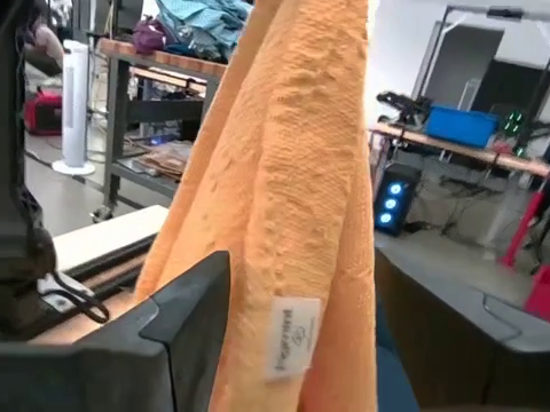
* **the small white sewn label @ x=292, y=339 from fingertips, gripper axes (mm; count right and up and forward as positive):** (-1, -25, -1)
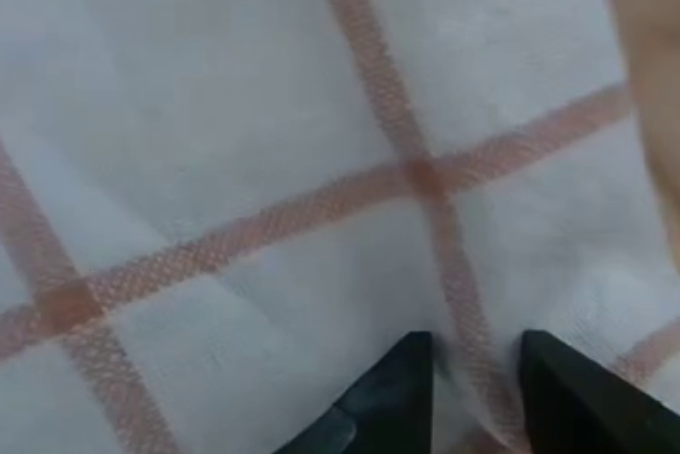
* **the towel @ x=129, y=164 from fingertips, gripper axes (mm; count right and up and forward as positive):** (-62, 35, 3)
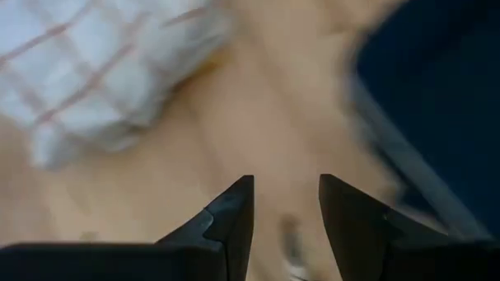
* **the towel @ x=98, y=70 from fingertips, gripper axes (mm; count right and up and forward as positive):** (-168, 32, 168)
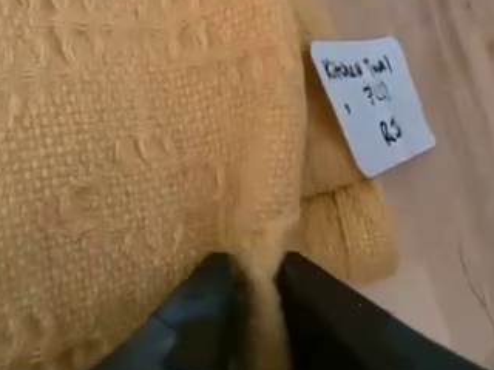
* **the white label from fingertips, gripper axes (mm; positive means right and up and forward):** (34, 28, 39)
